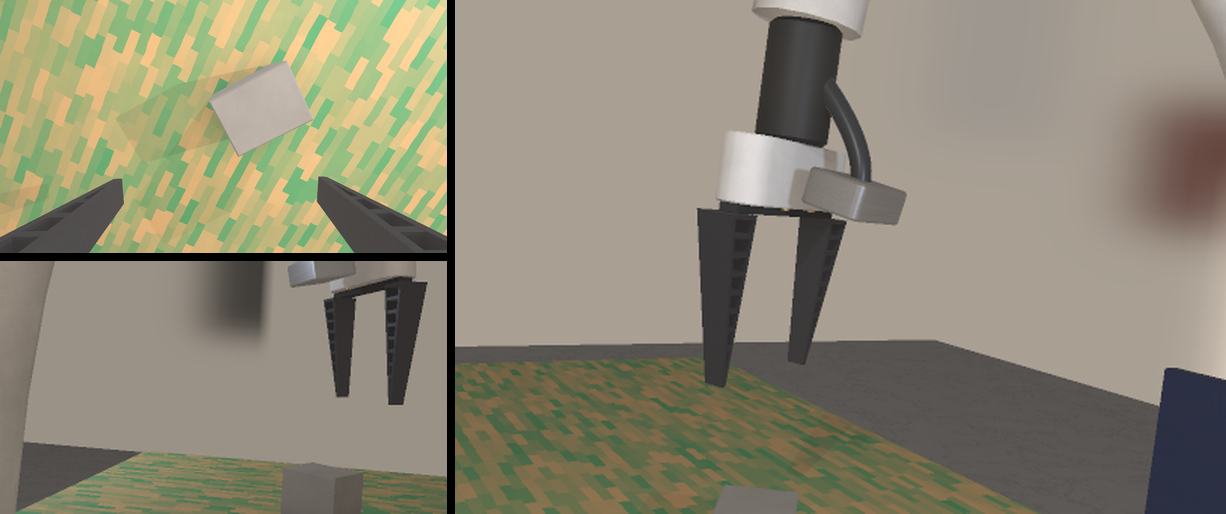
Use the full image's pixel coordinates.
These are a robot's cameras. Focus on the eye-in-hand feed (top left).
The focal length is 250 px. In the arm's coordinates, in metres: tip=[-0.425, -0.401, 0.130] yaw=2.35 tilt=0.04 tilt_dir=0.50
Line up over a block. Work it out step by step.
Block: at (261, 107)
Going straight down, the gripper lands at: (222, 128)
Error right in the picture ≈ 0.031 m
Error up in the picture ≈ 0.031 m
Picture right, in the arm's axes = (cos(yaw), sin(yaw)) = (cos(2.35), sin(2.35)) = (-0.703, 0.711)
Picture up, in the arm's axes = (-sin(yaw), cos(yaw)) = (-0.711, -0.703)
Move = error right × picture right + error up × picture up = 0.031 × (-0.703, 0.711) + 0.031 × (-0.711, -0.703) = (-0.044, 0.000) m
New position = tip + move = (-0.425, -0.401) + (-0.044, 0.000) = (-0.469, -0.401) m
Distance to move = √((-0.044)² + 0.000²) = 0.044 m
Already lined up (within 0.02 m)? 0.044 ≥ 0.02, so no
